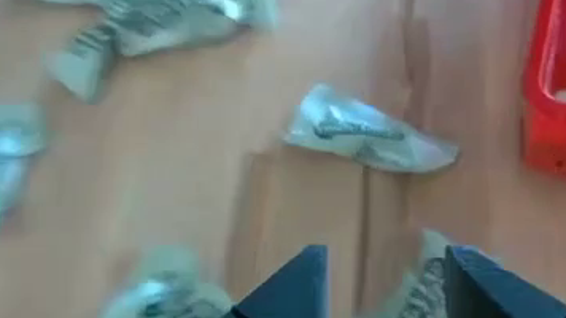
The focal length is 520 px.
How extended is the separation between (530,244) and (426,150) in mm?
46

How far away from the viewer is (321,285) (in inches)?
3.34

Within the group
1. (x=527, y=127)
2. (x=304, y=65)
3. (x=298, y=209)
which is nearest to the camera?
(x=527, y=127)

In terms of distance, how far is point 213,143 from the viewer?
19.6 centimetres

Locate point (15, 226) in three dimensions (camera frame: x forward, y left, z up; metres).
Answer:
(0.194, 0.093, -0.024)

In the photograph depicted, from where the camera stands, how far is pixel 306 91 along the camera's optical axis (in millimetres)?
200

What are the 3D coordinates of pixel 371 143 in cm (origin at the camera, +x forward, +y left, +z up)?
(17.2, -3.0, 0.5)

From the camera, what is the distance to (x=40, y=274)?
0.18m

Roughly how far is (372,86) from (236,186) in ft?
0.21

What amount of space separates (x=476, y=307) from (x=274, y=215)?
0.10 m

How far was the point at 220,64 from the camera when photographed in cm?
21.2

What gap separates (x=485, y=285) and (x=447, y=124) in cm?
11.2

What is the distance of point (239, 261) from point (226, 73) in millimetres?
77

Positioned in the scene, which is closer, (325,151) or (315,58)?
(325,151)

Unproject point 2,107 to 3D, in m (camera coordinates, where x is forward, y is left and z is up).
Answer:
(0.214, 0.107, 0.019)

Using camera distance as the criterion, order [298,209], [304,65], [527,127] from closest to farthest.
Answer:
[527,127] < [298,209] < [304,65]

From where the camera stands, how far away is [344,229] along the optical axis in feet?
0.57

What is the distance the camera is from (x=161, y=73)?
0.705ft

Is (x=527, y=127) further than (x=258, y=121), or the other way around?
(x=258, y=121)

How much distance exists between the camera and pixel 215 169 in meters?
0.19

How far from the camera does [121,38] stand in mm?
214

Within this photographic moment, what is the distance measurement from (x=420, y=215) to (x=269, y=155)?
0.191 ft

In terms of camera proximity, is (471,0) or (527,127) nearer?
(527,127)
